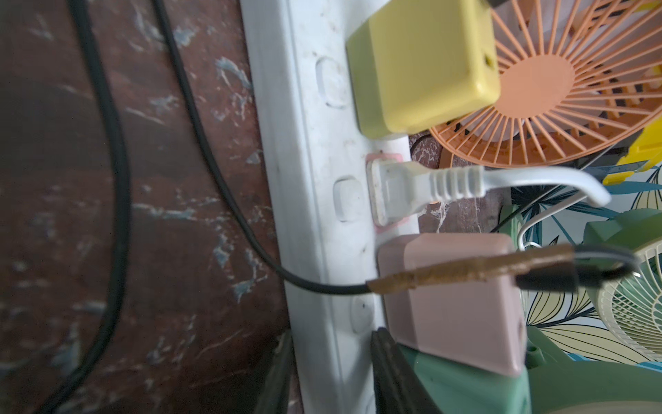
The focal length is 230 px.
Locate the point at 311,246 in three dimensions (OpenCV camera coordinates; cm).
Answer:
(-0.7, 1.4, 8.3)

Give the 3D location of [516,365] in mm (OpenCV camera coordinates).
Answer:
(58, 47, 72)

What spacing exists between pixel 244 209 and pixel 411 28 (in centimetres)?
8.5

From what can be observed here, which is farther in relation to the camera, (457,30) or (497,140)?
(497,140)

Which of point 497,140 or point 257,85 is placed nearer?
point 257,85

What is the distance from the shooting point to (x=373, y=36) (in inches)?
3.35

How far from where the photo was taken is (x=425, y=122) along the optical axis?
8.5cm

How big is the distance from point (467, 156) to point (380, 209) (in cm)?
13.7

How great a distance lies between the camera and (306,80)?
8.1 cm

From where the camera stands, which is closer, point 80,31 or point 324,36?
point 80,31

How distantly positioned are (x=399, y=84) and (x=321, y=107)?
29 millimetres

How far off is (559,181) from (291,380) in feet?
0.410

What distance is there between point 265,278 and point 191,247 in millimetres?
31

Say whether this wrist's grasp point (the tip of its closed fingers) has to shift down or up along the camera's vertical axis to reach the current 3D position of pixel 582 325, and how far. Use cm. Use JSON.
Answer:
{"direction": "down", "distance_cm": 20.3}

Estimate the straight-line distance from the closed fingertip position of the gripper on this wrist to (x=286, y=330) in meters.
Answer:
0.020

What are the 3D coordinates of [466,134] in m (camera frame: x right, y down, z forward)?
(0.115, -0.057, 0.195)

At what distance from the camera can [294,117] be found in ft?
0.263

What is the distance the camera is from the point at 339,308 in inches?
3.37

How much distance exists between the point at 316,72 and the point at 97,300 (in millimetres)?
92

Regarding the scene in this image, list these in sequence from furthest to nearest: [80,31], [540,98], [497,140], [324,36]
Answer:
[497,140] → [540,98] → [324,36] → [80,31]

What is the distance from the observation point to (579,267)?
65 millimetres

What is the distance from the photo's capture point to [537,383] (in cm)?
19.4

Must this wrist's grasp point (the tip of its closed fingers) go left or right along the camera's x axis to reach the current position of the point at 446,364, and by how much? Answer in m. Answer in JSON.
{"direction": "right", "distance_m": 0.044}

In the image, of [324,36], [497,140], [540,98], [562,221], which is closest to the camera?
[324,36]

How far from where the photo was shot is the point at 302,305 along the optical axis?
0.092m

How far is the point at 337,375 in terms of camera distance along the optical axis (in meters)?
0.085

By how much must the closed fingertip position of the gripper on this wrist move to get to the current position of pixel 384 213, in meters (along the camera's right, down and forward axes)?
(0.023, -0.047, 0.005)
